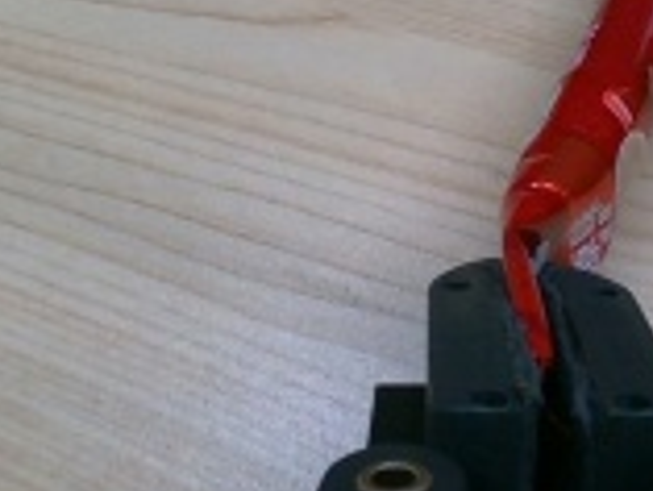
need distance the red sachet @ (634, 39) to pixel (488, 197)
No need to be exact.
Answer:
0.03 m
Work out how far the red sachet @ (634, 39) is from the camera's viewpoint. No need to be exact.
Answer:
0.12 m
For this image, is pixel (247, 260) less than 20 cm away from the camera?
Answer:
yes
